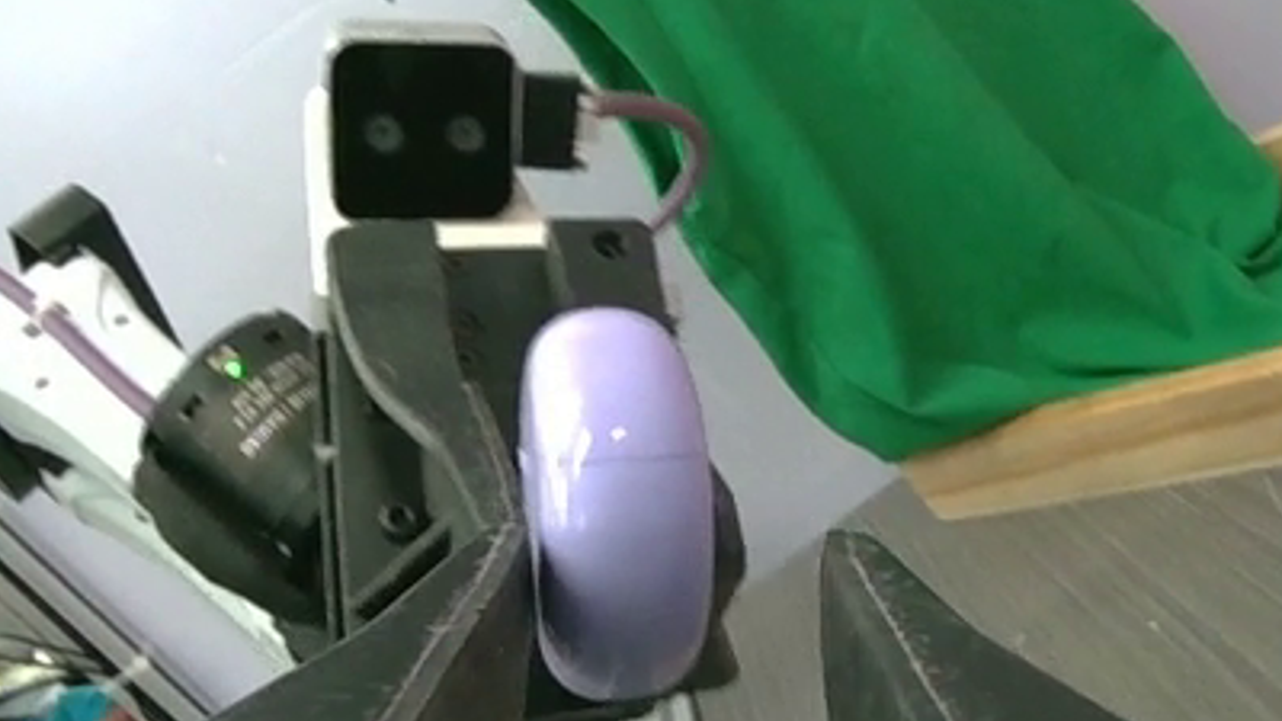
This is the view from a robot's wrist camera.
**How wide does the hand have to open to take the lavender charging case?**
The real-world width of the lavender charging case is close to 2.2 centimetres.

**Can you estimate how long the lavender charging case is?**
Based on the photo, the length of the lavender charging case is estimated at 4.9 centimetres.

